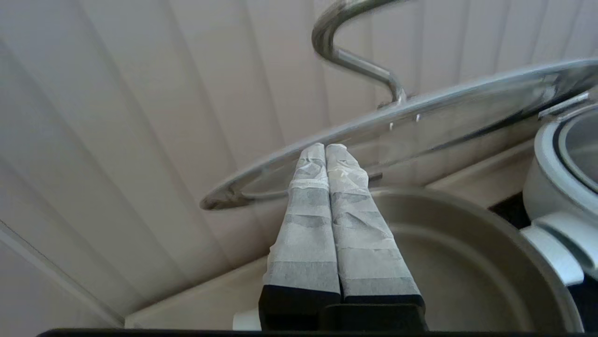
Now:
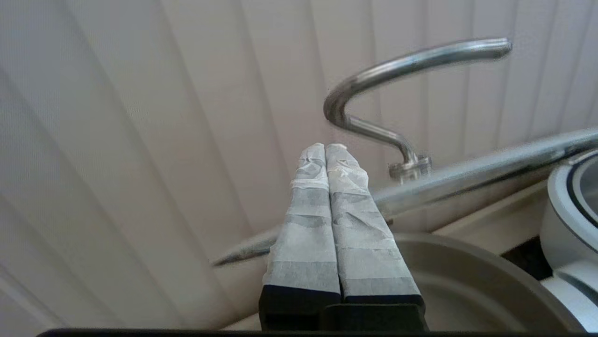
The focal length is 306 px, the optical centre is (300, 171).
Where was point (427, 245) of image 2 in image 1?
[416, 198]
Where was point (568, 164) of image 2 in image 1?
[556, 122]
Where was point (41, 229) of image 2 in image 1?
[29, 176]
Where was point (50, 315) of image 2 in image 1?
[46, 261]
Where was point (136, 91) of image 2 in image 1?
[121, 30]
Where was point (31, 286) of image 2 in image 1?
[25, 233]
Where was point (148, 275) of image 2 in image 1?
[142, 224]
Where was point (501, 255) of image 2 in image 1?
[489, 208]
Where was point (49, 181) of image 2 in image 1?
[34, 126]
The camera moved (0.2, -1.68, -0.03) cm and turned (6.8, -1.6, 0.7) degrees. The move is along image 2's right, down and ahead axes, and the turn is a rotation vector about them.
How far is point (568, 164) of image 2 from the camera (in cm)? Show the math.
In image 1: (556, 122)
Lens distortion: small
With the camera's turn undone = (556, 122) rotated by (-6.8, 1.6, -0.7) degrees = (567, 155)
Parallax in y = 155 - 164 = -9 px, too small to triangulate
Estimated depth ≈ 48.1 cm
